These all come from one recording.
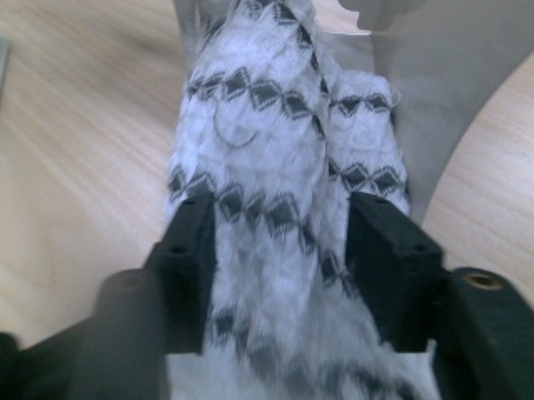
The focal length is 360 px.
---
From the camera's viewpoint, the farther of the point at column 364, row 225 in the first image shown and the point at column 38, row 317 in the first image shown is the point at column 38, row 317 in the first image shown.
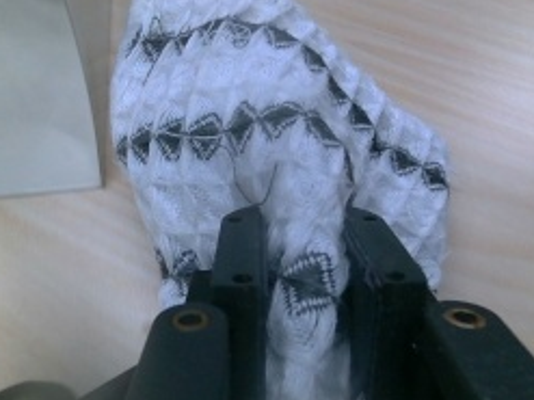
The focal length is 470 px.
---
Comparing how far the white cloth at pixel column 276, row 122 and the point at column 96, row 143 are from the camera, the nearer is the white cloth at pixel column 276, row 122.
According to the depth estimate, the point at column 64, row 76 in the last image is 0.185 meters from the camera.
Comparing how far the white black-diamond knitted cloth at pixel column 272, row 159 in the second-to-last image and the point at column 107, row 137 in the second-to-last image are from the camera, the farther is the point at column 107, row 137 in the second-to-last image.
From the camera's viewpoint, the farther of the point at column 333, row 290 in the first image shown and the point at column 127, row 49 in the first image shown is the point at column 127, row 49 in the first image shown.
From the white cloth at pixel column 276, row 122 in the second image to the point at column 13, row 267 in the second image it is 0.095 meters.
